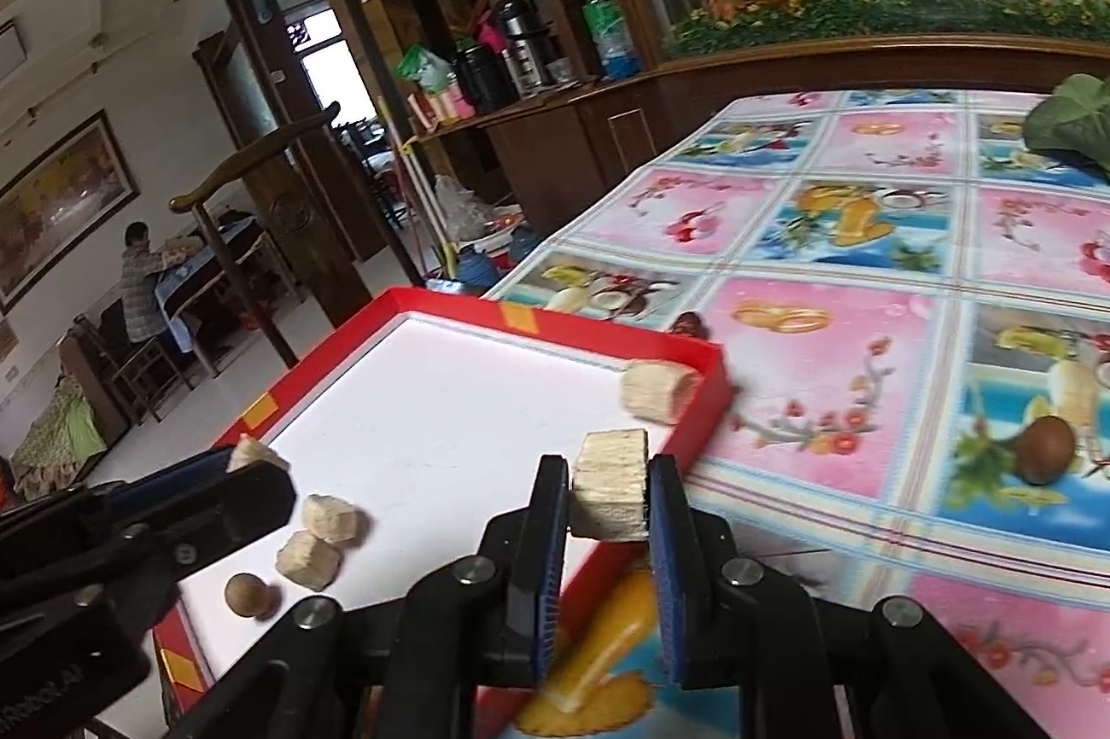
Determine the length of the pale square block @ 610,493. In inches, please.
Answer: About 1.0in
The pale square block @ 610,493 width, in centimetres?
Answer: About 1.6cm
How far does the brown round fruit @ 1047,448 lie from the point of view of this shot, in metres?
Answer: About 0.125m
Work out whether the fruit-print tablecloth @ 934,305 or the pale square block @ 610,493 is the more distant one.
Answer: The fruit-print tablecloth
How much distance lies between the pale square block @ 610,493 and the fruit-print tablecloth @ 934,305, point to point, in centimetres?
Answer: About 20.9cm
